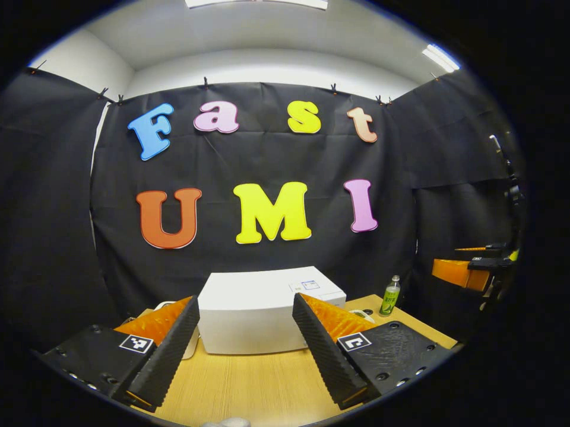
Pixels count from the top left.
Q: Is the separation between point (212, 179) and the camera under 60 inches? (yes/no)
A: yes
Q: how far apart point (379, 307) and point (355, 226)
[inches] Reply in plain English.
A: Best guess: 17.6 inches.
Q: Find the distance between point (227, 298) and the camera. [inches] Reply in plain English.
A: 16.3 inches, roughly.
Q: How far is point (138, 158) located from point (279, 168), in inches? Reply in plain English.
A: Close to 26.1 inches.
